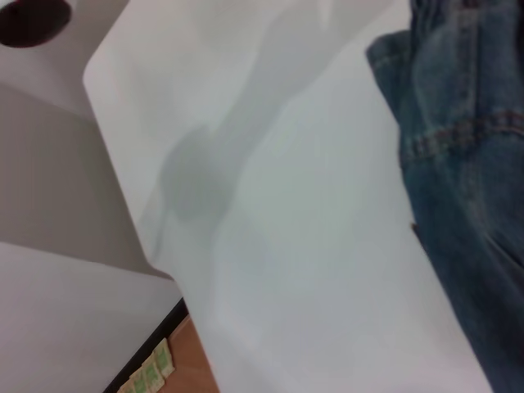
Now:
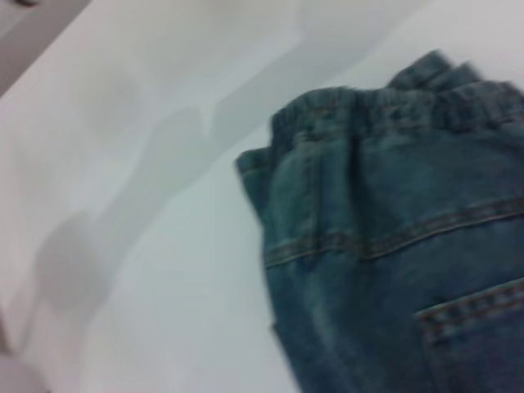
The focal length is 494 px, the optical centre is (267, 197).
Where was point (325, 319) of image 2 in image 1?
[489, 211]
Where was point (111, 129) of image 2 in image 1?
[225, 40]
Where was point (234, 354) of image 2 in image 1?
[366, 261]
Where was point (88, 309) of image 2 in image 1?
[213, 219]
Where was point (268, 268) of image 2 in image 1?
[405, 165]
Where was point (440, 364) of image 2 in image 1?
out of view
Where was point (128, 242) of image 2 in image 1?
[248, 153]
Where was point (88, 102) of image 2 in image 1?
[199, 15]
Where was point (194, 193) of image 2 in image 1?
[315, 98]
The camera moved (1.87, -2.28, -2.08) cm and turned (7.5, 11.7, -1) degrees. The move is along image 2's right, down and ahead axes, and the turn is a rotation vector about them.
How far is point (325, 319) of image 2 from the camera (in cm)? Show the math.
Same point in image 1: (489, 211)
Lens distortion: small
With the camera's turn undone = (489, 211) rotated by (-7.5, -11.7, 1) degrees = (378, 276)
Disparity in x = 378 - 325 = 53 px
Pixels from centre = 378 - 267 = 111 px
Depth = (focal length × move right - pixels from centre × move ahead) / disparity = (494 × 1.87 - 111 × (-2.08)) / 53 = (923.78 - (-230.88)) / 53 = 1154.66 / 53 = 21.8 cm
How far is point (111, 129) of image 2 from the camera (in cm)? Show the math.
Same point in image 1: (225, 40)
Lens distortion: small
With the camera's turn undone = (225, 40) rotated by (-7.5, -11.7, 1) degrees = (125, 103)
Disparity in y = 103 - 129 = -26 px
Pixels from centre = 103 - 197 = -94 px
Depth = (focal length × move down - pixels from centre × move ahead) / disparity = (494 × (-2.28) - (-94) × (-2.08)) / (-26) = (-1126.32 - 195.52) / (-26) = -1321.84 / (-26) = 50.8 cm
